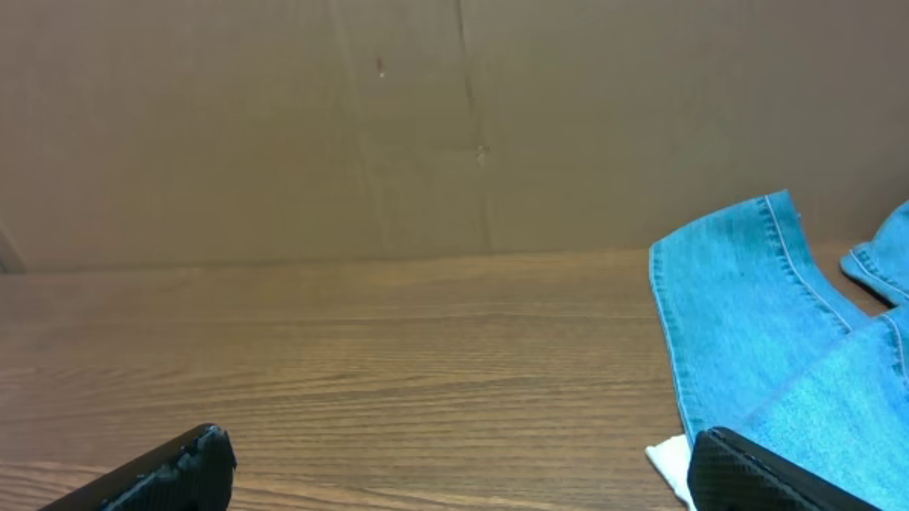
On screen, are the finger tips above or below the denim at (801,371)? below
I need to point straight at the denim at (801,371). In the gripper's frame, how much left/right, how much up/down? 23.8 cm right / 13.5 cm down
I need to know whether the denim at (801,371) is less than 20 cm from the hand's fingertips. no
